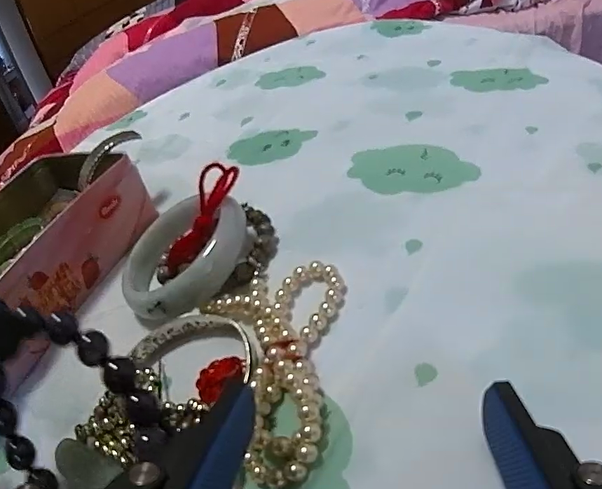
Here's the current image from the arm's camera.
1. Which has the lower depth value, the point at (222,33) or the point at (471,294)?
The point at (471,294)
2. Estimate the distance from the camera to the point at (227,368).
About 6.0 inches
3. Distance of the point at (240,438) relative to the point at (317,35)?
About 17.7 inches
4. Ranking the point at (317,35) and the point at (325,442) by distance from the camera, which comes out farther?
The point at (317,35)
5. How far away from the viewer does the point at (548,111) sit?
About 8.8 inches
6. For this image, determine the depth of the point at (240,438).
About 4.0 inches
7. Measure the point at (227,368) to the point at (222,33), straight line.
About 35.0 inches
